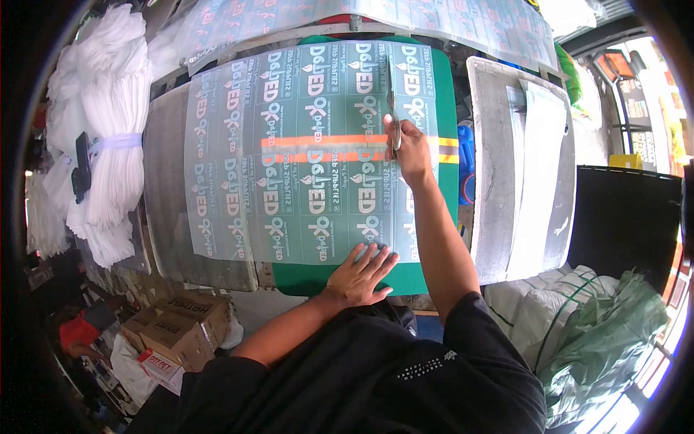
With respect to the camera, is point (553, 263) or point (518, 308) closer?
point (553, 263)

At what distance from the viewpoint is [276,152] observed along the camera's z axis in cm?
41.2

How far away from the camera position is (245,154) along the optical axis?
413 millimetres

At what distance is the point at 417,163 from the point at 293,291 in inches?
15.38

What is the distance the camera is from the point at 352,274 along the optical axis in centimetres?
42.8

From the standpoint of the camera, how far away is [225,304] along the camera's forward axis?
1332mm

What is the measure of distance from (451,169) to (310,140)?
0.950 ft

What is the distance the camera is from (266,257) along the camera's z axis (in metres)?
0.46

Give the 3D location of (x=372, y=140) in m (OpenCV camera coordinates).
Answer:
(0.023, -0.143, 0.412)

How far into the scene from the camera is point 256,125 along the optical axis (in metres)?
0.40

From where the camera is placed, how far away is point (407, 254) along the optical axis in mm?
455

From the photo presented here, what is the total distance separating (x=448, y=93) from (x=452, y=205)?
24.1 cm

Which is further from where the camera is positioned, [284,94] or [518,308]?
[518,308]

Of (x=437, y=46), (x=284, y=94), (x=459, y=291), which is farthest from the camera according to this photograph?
(x=437, y=46)

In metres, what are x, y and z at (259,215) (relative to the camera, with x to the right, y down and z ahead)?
(-0.213, 0.002, 0.438)

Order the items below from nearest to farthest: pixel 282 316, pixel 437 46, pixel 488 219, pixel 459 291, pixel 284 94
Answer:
1. pixel 459 291
2. pixel 282 316
3. pixel 284 94
4. pixel 488 219
5. pixel 437 46

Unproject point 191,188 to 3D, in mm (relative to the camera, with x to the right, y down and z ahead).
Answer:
(-411, -64, 424)

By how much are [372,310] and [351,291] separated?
0.13m

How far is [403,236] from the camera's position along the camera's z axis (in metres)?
0.45

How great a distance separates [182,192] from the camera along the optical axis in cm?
42.3

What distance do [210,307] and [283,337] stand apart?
4.627 feet

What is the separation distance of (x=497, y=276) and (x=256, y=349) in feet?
1.80

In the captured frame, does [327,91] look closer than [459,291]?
No
